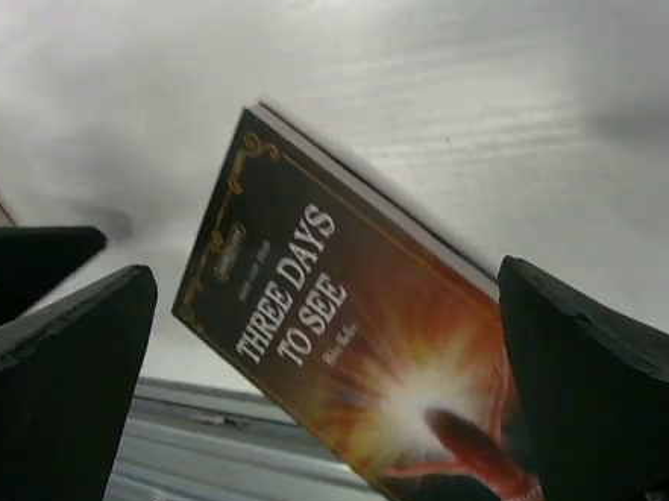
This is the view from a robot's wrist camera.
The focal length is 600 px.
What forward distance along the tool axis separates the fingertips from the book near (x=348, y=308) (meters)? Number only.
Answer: 0.047
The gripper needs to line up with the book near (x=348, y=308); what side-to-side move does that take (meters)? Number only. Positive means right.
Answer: 0.007
